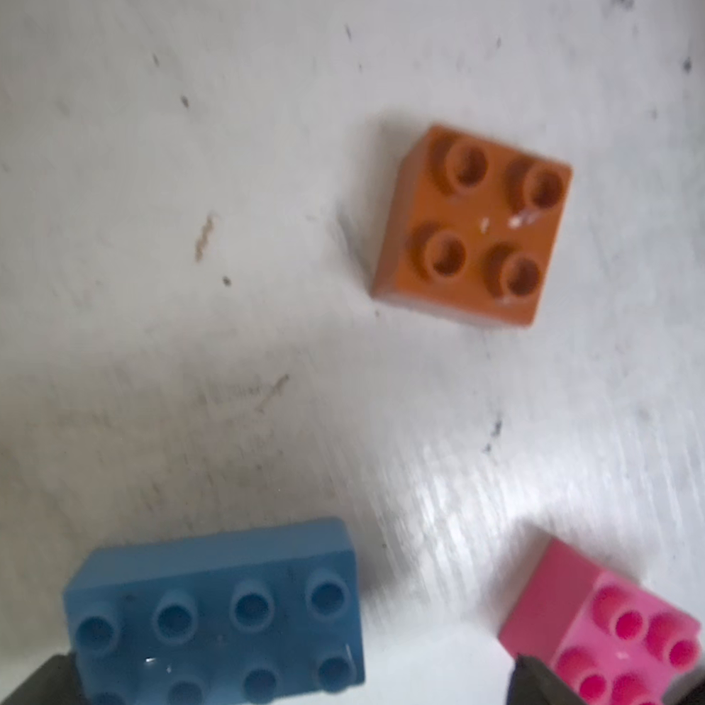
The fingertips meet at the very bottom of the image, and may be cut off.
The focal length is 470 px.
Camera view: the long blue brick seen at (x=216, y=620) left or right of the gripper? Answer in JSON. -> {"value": "left"}
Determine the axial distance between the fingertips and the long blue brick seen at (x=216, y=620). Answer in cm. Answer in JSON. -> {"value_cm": 0.9}
